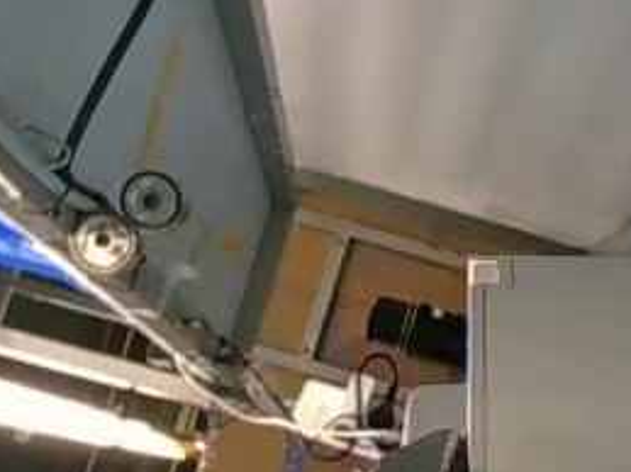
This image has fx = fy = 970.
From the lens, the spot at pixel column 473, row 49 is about thirty-four inches away.
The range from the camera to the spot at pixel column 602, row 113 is thirty-five inches.
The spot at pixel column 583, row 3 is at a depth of thirty inches.
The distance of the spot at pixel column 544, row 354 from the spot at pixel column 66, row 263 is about twenty-three inches.
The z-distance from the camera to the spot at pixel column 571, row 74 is thirty-three inches.
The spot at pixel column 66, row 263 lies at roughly twenty-six inches from the camera.
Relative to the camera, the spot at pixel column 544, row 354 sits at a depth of four inches.
